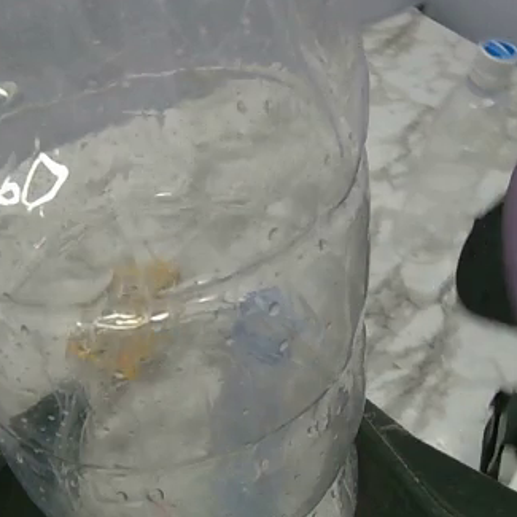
Before I pick it up, is the tiny cap at [497, 58] wider than 7 centimeters? Answer yes or no.
Answer: no
What depth does the camera see the tiny cap at [497, 58] at? Tell me briefly.
Answer: The tiny cap at [497, 58] sits about 45.0 centimeters away.
